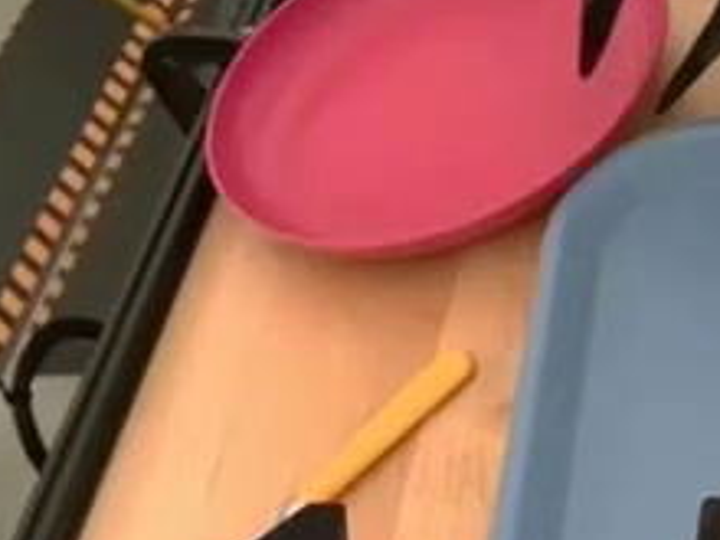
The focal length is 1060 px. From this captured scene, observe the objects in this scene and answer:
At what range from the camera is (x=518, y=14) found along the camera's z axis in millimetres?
592

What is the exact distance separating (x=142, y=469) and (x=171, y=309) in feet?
0.317

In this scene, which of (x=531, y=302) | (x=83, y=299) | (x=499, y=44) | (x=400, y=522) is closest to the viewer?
(x=400, y=522)

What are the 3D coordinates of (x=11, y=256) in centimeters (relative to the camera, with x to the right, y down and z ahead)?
(-70.1, -2.1, 222.0)

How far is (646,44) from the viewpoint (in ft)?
1.667

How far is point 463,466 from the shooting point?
431 mm

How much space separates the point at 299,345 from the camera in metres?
0.512

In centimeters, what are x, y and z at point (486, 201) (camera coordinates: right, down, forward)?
(6.2, -3.3, 51.9)

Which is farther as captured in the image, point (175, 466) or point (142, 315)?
point (142, 315)

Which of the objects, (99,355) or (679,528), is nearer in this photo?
(679,528)

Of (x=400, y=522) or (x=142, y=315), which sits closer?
(x=400, y=522)

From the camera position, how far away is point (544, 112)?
0.537m

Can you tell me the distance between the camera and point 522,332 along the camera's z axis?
0.463 metres

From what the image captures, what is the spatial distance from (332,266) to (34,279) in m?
1.705

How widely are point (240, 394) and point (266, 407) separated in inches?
0.72

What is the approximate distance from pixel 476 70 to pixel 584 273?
17.4cm

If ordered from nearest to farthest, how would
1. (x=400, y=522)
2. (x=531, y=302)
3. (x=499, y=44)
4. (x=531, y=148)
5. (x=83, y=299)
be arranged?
(x=400, y=522) → (x=531, y=302) → (x=531, y=148) → (x=499, y=44) → (x=83, y=299)

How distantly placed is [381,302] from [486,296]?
5.3 cm

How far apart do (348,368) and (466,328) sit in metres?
0.058

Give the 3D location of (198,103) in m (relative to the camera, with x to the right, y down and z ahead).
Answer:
(-0.097, -0.100, 0.671)

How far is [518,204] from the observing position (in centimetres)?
47.7

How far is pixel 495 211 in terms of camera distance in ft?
1.567

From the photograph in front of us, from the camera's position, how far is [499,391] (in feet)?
1.470
